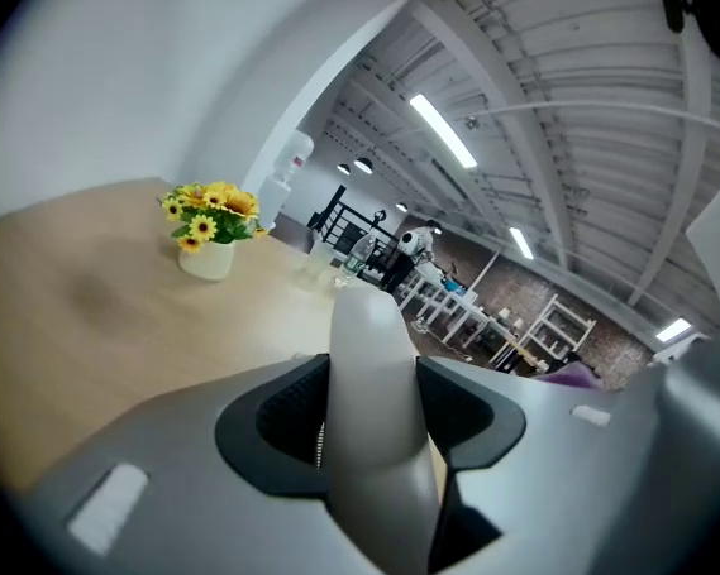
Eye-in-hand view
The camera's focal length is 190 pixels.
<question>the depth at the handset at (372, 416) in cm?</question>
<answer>8.0 centimeters</answer>
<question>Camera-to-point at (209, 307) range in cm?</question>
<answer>27.5 centimeters</answer>
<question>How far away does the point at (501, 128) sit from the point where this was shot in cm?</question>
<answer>154.9 centimeters</answer>
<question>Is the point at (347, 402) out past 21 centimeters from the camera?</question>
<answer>No</answer>
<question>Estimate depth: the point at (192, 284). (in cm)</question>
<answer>28.2 centimeters</answer>
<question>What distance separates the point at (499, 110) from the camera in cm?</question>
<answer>108.9 centimeters</answer>
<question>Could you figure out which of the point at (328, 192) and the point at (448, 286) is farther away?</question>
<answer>The point at (328, 192)</answer>
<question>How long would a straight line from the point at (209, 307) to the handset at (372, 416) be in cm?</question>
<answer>32.1 centimeters</answer>
